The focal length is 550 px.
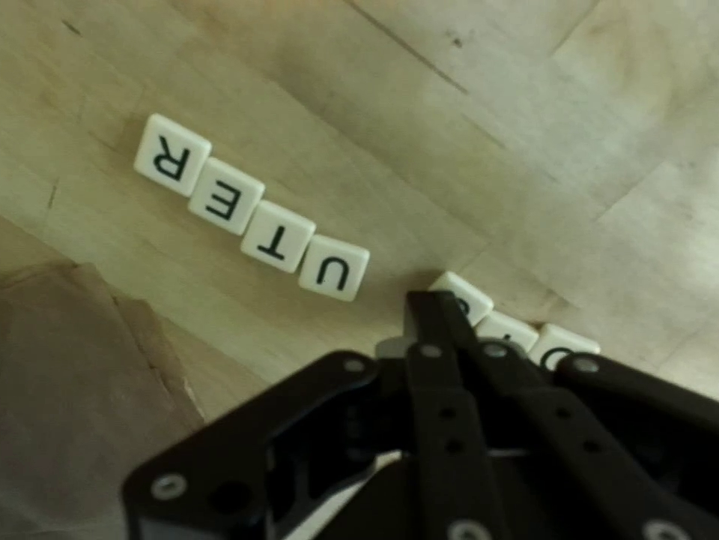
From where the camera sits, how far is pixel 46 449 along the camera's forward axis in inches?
9.07

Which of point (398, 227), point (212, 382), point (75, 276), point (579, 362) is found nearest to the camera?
point (579, 362)

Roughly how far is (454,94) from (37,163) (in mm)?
128

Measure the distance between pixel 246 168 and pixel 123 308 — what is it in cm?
7.4

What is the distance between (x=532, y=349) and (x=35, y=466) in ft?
0.709

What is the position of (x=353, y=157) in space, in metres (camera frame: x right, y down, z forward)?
(-0.002, -0.032, 0.155)

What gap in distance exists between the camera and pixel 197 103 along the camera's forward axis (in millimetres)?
151

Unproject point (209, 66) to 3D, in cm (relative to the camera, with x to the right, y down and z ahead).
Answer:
(-4.0, -5.5, 14.6)

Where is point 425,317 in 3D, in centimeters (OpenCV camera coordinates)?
(1.8, 1.3, 14.9)

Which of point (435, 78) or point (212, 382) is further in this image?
point (212, 382)

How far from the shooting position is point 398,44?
0.139 m

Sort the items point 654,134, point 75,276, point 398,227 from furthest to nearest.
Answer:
point 75,276, point 398,227, point 654,134

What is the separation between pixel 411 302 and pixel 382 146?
0.045m

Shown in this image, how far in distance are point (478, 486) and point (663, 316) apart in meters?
0.121

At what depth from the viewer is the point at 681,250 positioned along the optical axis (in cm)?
16.0

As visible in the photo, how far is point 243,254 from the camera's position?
0.176m

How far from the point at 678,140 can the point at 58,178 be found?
0.177 meters

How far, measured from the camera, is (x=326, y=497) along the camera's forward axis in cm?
11.5

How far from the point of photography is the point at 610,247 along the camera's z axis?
0.529 ft

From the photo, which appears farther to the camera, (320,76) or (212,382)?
(212,382)

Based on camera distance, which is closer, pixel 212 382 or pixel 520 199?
pixel 520 199

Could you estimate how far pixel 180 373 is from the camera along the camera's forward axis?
0.205m

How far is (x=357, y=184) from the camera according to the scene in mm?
159
